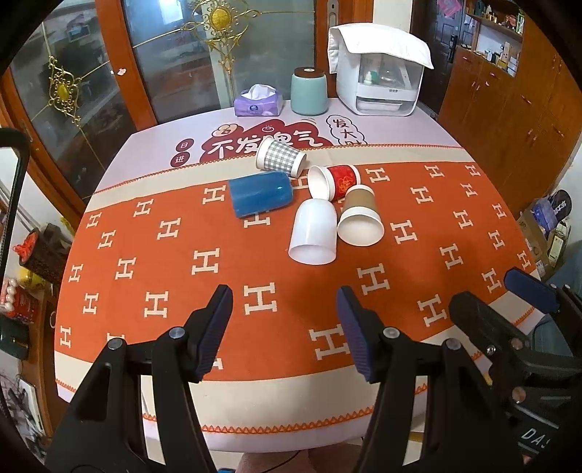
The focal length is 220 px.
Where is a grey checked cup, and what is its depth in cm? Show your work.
Location: (279, 155)
Edges: (257, 150), (302, 166)
Size in pixels = √((302 − 257)² + (166 − 150)²) = 48 px
Actual size ≈ 9.3 cm
Depth = focal length × actual size / size in pixels = 220 × 9.3 / 48 = 42.6 cm
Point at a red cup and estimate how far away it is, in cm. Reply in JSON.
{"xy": [334, 181], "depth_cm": 36.5}
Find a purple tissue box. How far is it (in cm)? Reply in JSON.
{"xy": [258, 102], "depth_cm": 59.0}
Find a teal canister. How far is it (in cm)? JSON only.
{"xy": [309, 91], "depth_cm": 54.9}
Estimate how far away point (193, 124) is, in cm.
63.5
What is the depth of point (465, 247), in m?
0.343
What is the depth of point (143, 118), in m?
0.635
